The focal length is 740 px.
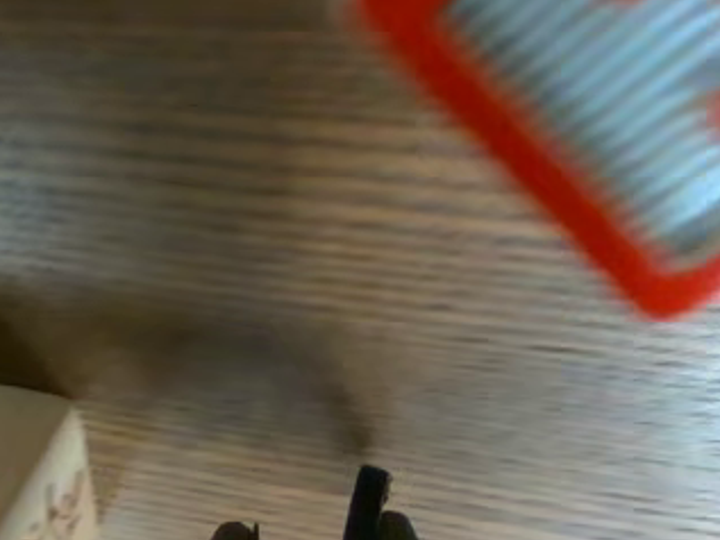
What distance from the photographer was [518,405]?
0.308 ft

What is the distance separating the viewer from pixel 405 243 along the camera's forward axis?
8.4cm

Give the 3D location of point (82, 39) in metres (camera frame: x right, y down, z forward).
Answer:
(-0.029, -0.024, 0.075)

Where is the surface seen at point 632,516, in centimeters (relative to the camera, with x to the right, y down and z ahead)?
(3.6, 3.3, 10.1)

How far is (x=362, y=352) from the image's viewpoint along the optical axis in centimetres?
9.2

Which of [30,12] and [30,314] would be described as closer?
[30,12]

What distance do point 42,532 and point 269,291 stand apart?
1.81 inches

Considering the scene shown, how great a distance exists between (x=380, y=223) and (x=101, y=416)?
52 mm

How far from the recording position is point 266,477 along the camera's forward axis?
106 millimetres

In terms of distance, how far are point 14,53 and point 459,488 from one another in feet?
0.257

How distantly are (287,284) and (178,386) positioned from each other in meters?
0.024

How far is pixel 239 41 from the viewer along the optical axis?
7.4cm

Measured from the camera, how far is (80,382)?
0.331 ft

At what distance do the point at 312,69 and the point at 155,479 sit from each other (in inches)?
2.70

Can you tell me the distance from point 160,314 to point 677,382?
0.063 metres

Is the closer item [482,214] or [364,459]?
[482,214]

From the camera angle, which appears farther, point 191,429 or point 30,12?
point 191,429

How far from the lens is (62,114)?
0.080 m

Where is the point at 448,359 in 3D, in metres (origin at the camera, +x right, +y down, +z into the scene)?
(0.010, 0.011, 0.091)

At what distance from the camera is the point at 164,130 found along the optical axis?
0.079 metres

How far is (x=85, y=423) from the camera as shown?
10.5cm
